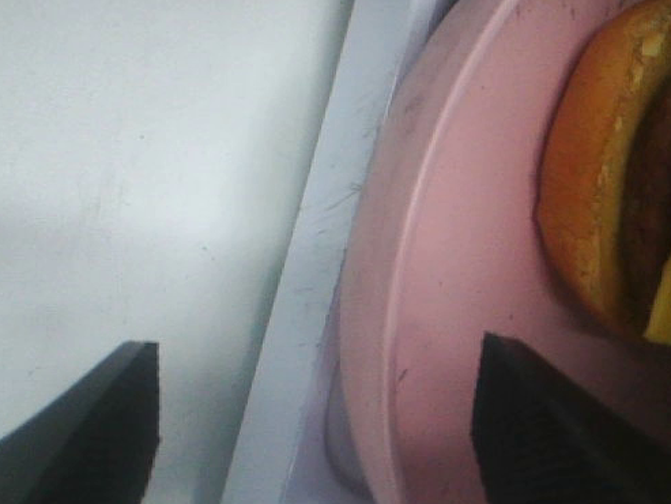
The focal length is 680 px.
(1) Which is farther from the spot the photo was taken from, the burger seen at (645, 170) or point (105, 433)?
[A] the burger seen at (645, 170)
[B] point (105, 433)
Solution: [A]
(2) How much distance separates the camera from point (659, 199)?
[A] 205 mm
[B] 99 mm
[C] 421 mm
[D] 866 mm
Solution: [A]
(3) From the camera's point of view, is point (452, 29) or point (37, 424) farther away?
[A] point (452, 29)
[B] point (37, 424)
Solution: [A]
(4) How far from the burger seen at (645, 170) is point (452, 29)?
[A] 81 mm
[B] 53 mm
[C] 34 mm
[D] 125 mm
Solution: [A]
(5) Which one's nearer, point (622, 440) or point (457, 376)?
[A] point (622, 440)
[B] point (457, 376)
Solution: [A]
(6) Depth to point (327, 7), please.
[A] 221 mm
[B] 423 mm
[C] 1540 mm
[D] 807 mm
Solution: [A]
